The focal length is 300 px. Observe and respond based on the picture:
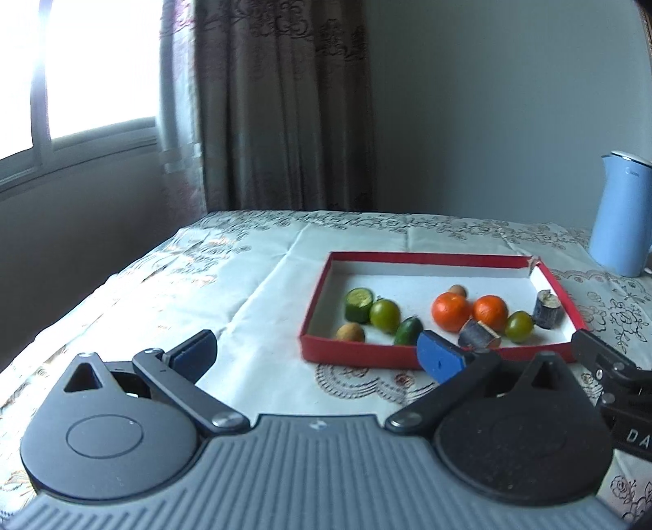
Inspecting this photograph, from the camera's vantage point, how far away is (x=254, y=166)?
0.821m

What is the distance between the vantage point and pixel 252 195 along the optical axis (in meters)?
0.838

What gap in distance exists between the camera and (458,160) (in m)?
1.092

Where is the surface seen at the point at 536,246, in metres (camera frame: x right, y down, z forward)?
(0.432, -0.025, 0.490)

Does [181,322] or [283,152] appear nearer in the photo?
[181,322]

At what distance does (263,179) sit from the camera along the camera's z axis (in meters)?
0.878

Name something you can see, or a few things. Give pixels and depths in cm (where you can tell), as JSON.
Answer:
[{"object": "light blue kettle", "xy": [624, 220]}, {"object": "embroidered tablecloth", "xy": [245, 285], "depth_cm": 42.1}, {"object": "red-rimmed tray", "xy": [428, 257], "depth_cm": 40.9}]

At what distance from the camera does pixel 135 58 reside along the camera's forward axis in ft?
2.124

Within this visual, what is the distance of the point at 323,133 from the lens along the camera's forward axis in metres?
1.144

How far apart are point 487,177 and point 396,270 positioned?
90.4cm

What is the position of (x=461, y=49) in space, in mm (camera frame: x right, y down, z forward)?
(568, -830, 891)

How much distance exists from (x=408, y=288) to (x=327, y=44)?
1.101 meters

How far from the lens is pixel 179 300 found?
0.389 metres

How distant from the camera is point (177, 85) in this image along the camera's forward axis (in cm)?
65.9

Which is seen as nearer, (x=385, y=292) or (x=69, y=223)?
(x=385, y=292)

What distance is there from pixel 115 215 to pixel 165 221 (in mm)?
161

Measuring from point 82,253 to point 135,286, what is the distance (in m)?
0.448
